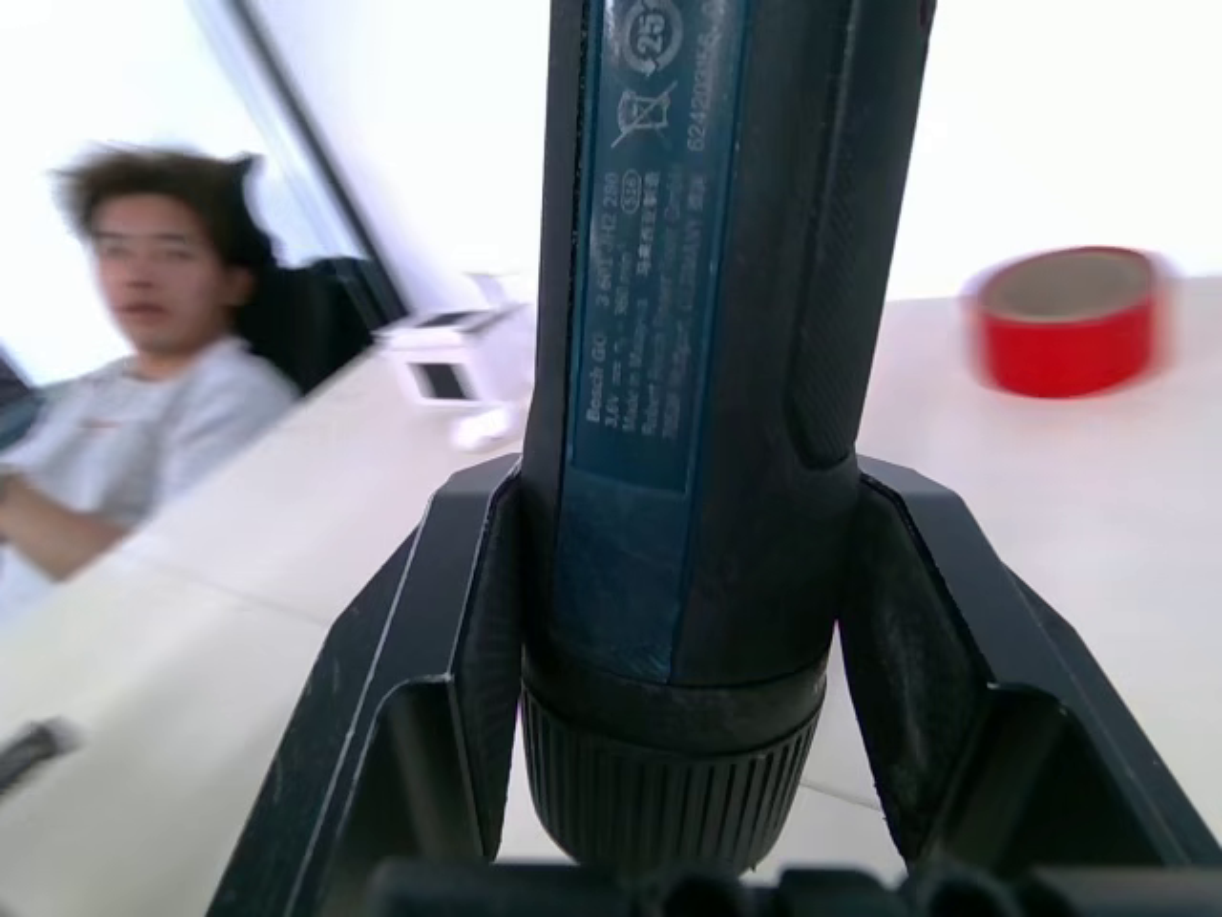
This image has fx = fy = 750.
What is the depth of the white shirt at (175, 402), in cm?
87.2
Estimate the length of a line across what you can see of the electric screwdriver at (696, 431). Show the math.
Real size ≈ 3.2 cm
Edge pixels: (529, 420), (851, 443)
Size in the image = √((851 − 529)² + (443 − 420)²) = 323 px
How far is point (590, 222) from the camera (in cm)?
6.7
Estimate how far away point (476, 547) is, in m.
0.070
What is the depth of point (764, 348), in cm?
6.5
